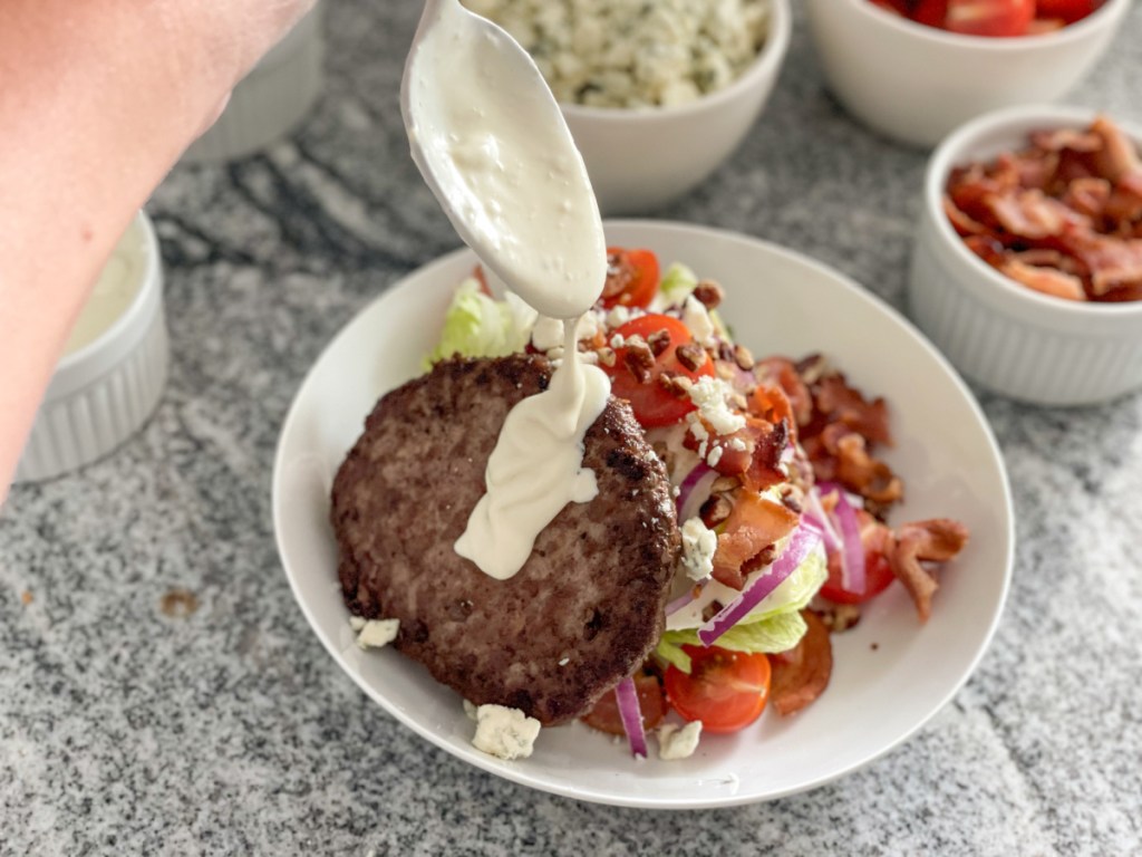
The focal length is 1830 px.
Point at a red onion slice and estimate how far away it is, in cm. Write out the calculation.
Position in the image: (762, 584)
Endpoints: (703, 643), (816, 531)
Span in pixels = sqrt((816 - 703)^2 + (643 - 531)^2) = 159 px
Physical span ≈ 4.6 cm
Distance = focal length * physical span / span in pixels = 1830 * 4.6 / 159 = 52.9 cm
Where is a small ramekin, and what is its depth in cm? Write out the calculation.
Position in the image: (105, 381)
Endpoints: (50, 477), (157, 241)
Span in pixels = sqrt((157 - 50)^2 + (477 - 241)^2) = 259 px
Physical span ≈ 8.6 cm
Distance = focal length * physical span / span in pixels = 1830 * 8.6 / 259 = 60.8 cm
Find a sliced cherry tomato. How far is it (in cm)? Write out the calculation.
Position in the image: (651, 384)
Endpoints: (654, 427), (656, 314)
Span in pixels = sqrt((656 - 654)^2 + (427 - 314)^2) = 113 px
Physical span ≈ 3.4 cm
Distance = focal length * physical span / span in pixels = 1830 * 3.4 / 113 = 55.1 cm
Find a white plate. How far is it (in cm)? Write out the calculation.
Position in the image: (867, 656)
Endpoints: (273, 490), (1009, 565)
Span in pixels = sqrt((1009 - 273)^2 + (565 - 490)^2) = 740 px
Physical span ≈ 23.2 cm
Distance = focal length * physical span / span in pixels = 1830 * 23.2 / 740 = 57.4 cm
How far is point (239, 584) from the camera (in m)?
0.600
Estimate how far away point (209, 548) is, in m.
0.608
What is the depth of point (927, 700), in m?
0.530
